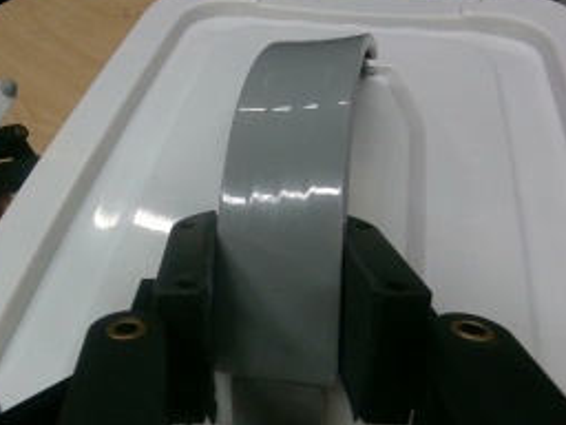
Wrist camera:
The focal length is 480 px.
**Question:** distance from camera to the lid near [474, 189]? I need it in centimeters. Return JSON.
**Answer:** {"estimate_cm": 15.5}

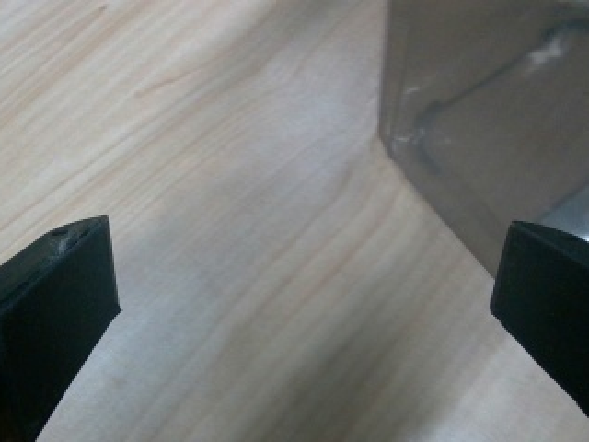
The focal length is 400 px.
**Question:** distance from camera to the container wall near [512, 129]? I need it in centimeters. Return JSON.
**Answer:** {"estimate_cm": 16.2}

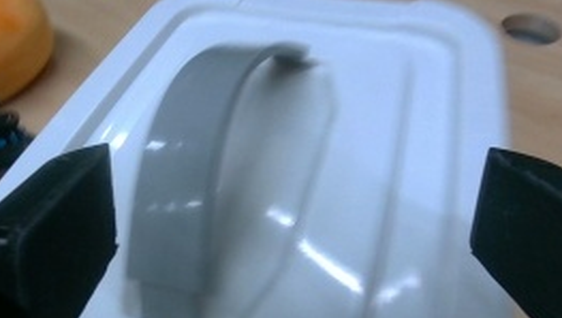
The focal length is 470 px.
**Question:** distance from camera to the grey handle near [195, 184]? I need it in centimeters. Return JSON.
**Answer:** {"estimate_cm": 12.7}

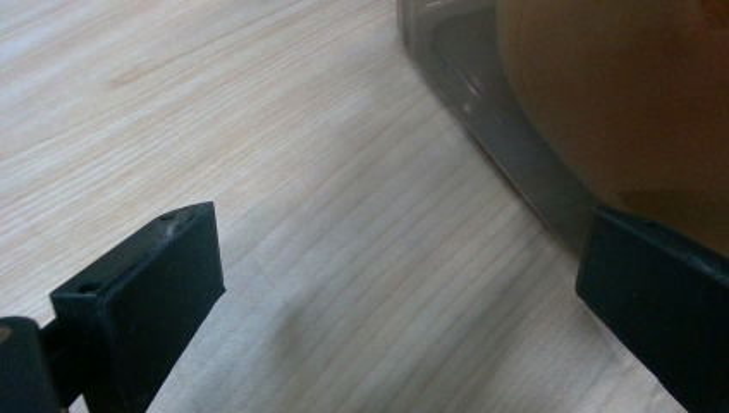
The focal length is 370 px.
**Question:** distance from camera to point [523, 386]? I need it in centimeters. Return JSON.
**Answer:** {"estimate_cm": 11.0}

